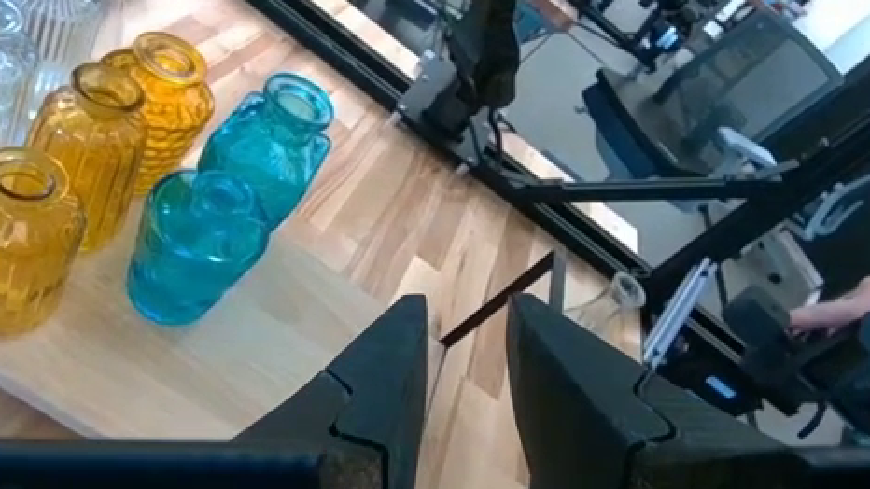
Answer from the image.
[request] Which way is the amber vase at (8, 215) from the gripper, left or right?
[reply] left
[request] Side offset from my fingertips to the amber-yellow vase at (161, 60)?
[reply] 16.9 cm left
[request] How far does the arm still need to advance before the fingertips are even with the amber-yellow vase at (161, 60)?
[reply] 28.0 cm
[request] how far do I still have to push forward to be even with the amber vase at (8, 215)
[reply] 15.0 cm
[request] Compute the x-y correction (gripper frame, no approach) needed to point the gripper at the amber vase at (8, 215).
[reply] 19.1 cm left; 3.3 cm down
